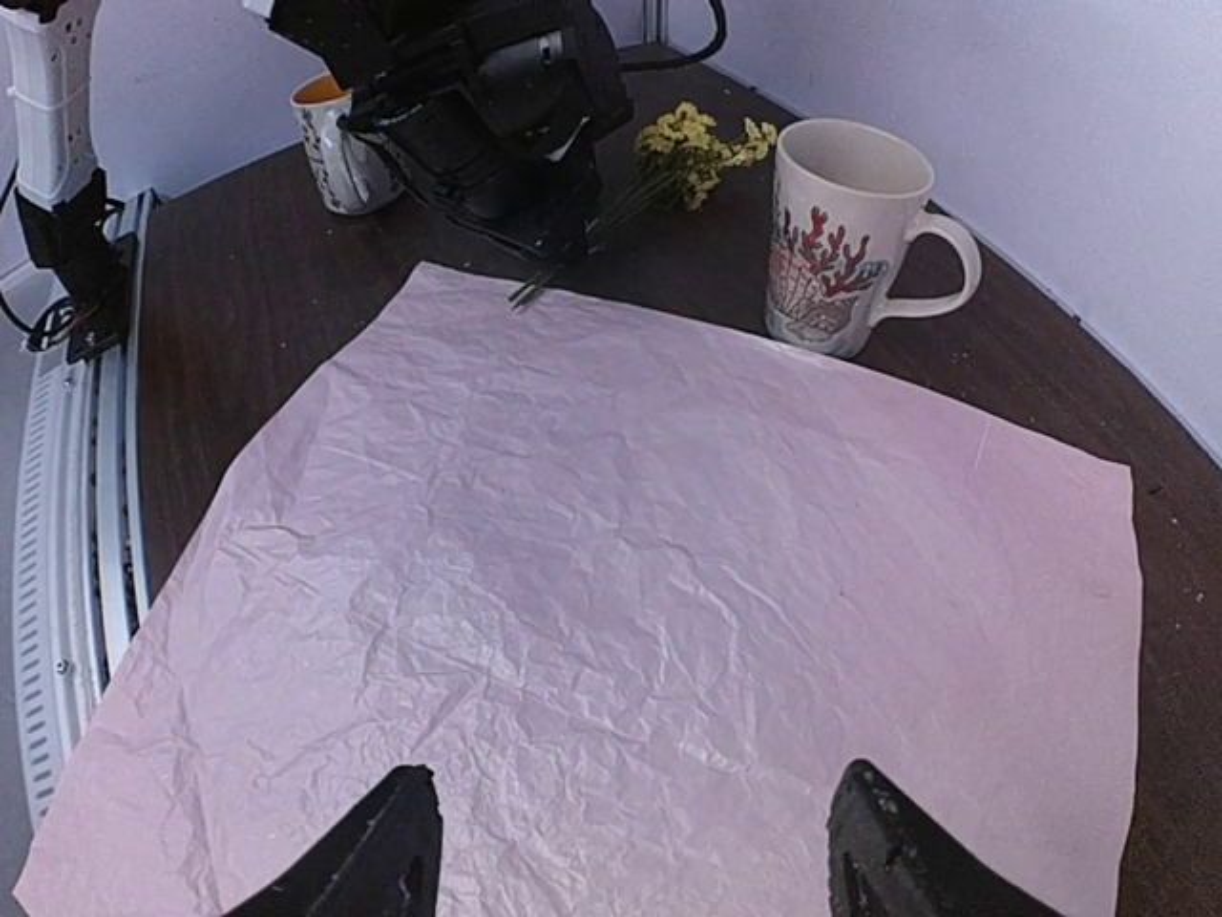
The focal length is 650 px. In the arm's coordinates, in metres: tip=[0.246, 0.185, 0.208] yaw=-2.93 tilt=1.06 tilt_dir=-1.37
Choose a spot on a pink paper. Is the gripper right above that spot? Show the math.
Pink paper: at (625, 568)
Going straight down, the gripper lands at: (623, 849)
Gap right in the picture ≈ 0.002 m
Gap up in the picture ≈ 0.141 m
Picture right, in the arm's axes = (cos(yaw), sin(yaw)) = (cos(-2.93), sin(-2.93)) = (-0.978, -0.210)
Picture up, in the arm's axes = (-sin(yaw), cos(yaw)) = (0.210, -0.978)
Move = gap right × picture right + gap up × picture up = 0.002 × (-0.978, -0.210) + 0.141 × (0.210, -0.978) = (0.028, -0.138) m
New position = tip + move = (0.246, 0.185) + (0.028, -0.138) = (0.274, 0.047) m
Length of the move = √(0.028² + (-0.138)²) = 0.141 m
Lined up (within 0.02 m)? 0.141 ≥ 0.02, so no
